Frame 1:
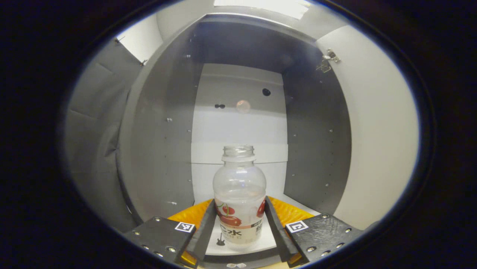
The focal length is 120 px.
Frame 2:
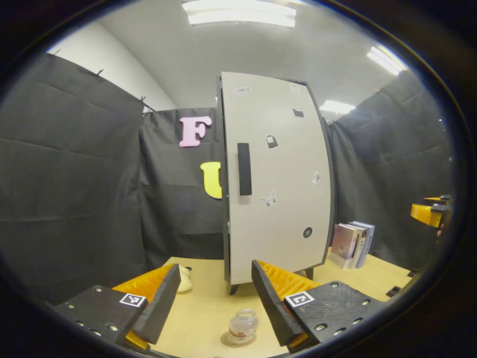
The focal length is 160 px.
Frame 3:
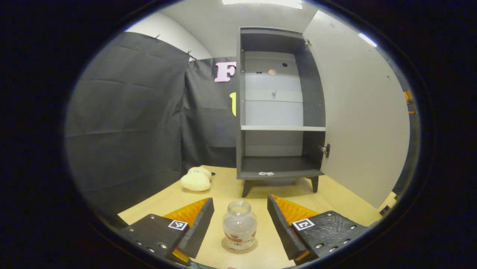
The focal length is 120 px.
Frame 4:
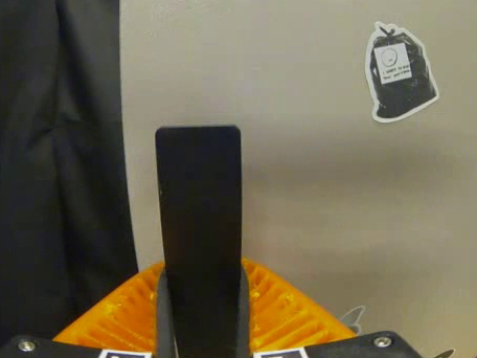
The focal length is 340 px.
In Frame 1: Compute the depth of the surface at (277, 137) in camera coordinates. Around 458 mm.
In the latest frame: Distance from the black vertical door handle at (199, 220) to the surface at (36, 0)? It's about 992 mm.
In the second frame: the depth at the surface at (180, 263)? Close to 180 mm.
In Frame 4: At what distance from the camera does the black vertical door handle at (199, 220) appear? 131 mm, roughly.
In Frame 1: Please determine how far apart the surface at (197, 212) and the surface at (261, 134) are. Best guess: 382 mm.
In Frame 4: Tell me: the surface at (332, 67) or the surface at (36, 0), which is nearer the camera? The nearer one is the surface at (332, 67).
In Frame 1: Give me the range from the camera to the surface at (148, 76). The camera is 85 mm from the surface at (148, 76).
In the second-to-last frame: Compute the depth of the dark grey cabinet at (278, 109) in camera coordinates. I'd say 155 mm.
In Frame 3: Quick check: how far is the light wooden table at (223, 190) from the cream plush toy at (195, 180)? The distance is about 35 mm.
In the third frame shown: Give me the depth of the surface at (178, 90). 245 mm.
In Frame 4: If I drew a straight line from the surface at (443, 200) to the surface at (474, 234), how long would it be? Approximately 43 mm.
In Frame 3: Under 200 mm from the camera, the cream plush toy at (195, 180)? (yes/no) yes
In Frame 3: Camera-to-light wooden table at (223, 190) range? Somewhere near 124 mm.
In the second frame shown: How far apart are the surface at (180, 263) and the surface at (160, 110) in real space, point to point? approx 354 mm
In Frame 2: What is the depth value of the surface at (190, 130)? Somewhere near 303 mm.
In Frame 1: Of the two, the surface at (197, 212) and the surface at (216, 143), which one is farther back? the surface at (216, 143)
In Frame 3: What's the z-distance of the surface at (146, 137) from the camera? It's 177 mm away.
